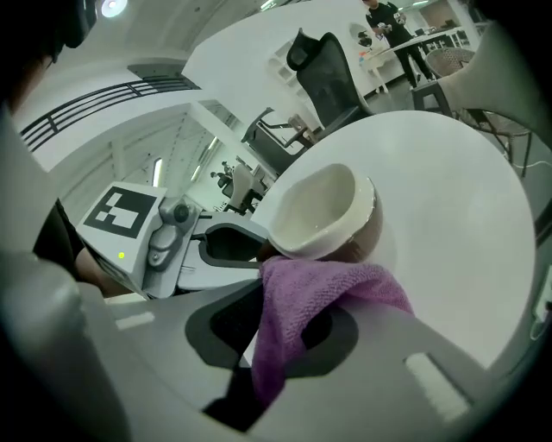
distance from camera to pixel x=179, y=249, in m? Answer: Looks like 0.119 m.
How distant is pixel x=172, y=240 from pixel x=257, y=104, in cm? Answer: roughly 363.4 cm
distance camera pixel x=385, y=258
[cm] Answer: 9.8 cm from the camera.
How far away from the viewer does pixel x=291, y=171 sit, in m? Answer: 0.381 m or so.
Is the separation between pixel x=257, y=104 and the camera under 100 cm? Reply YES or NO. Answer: NO
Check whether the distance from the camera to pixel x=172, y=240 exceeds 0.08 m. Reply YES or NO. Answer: YES
